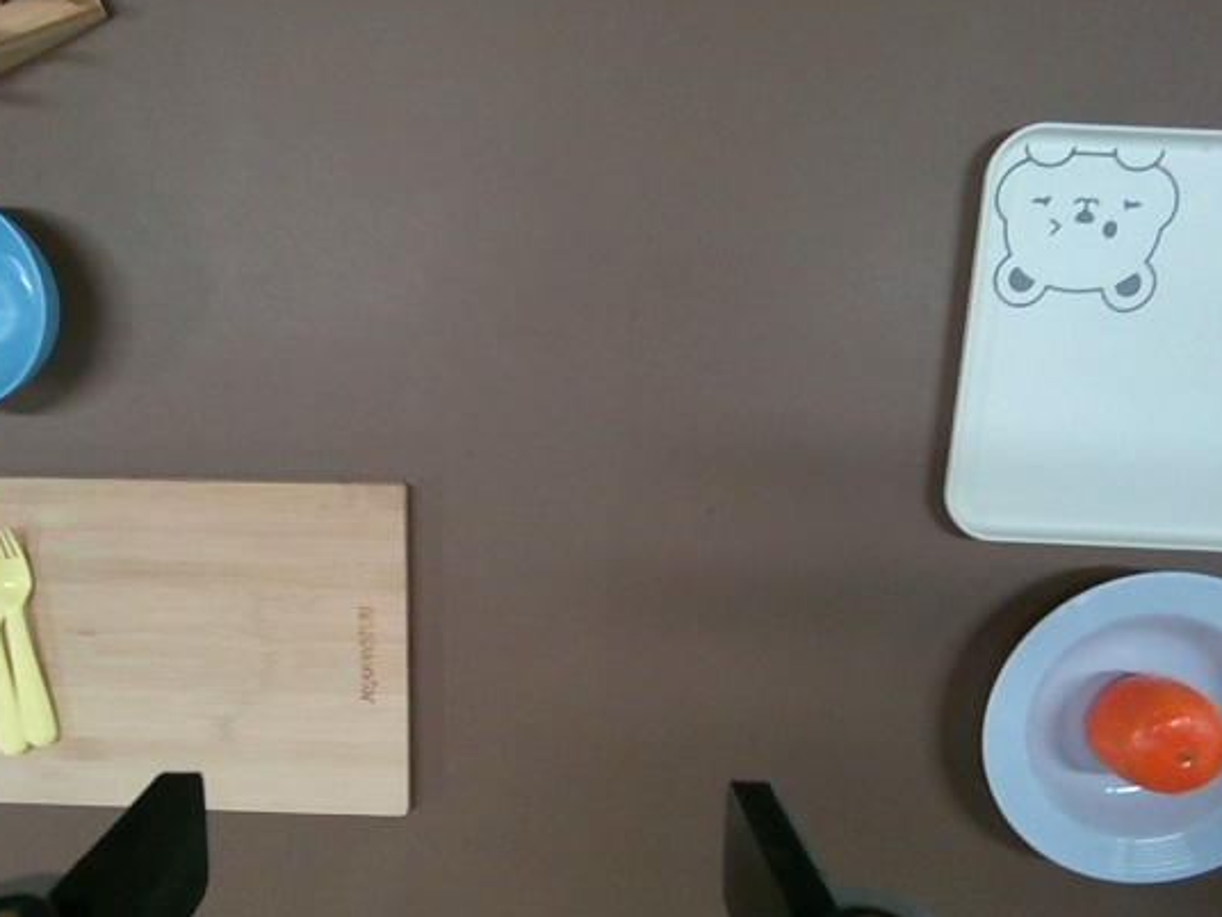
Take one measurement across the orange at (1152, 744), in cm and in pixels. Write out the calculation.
Actual size ~ 7.2 cm
Opposite edges: (1129, 779), (1190, 688)
Size in pixels = sqrt((1190 - 1129)**2 + (779 - 688)**2) = 110 px
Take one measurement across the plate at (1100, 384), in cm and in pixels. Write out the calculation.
Actual size ~ 27.0 cm
Opposite edges: (1094, 544), (1110, 127)
Size in pixels = sqrt((1110 - 1094)**2 + (544 - 127)**2) = 417 px
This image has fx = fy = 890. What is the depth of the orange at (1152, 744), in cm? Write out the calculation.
Depth = focal length * actual size / size in pixels = 890 * 7.2 / 110 = 58.3 cm
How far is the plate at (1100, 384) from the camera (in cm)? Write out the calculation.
Depth = focal length * actual size / size in pixels = 890 * 27.0 / 417 = 57.6 cm
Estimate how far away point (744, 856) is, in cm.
13.6
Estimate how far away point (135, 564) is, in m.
0.602
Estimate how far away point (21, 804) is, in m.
0.646
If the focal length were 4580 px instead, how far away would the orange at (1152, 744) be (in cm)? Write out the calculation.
Depth = focal length * actual size / size in pixels = 4580 * 7.2 / 110 = 299.8 cm
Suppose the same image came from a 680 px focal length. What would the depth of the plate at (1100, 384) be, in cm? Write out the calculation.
Depth = focal length * actual size / size in pixels = 680 * 27.0 / 417 = 44.0 cm
